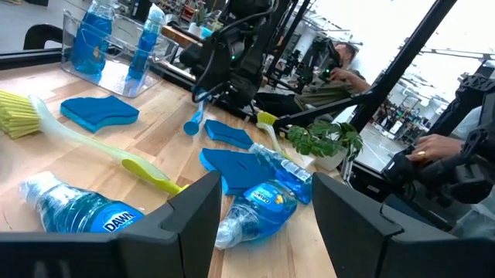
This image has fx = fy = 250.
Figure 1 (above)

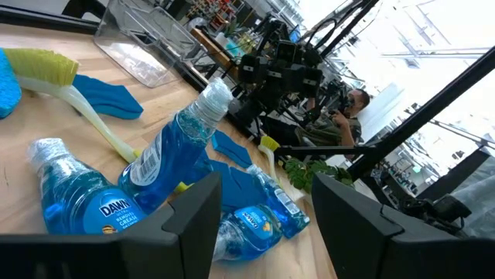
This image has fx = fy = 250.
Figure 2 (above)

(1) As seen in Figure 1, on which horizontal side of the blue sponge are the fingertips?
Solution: Right.
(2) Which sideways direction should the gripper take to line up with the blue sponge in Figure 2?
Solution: Left.
